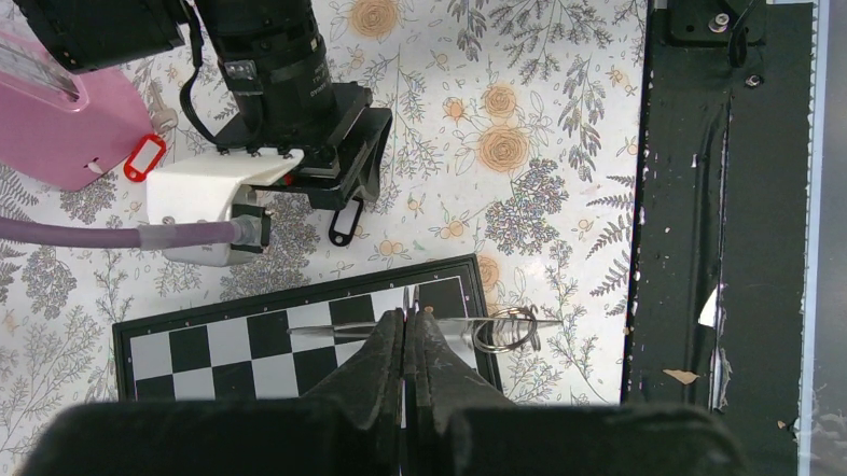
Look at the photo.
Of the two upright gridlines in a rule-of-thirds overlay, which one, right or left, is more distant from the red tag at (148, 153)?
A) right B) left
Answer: A
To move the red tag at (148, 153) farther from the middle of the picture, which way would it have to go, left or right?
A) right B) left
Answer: B
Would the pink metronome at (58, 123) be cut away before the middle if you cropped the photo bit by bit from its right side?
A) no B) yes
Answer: A
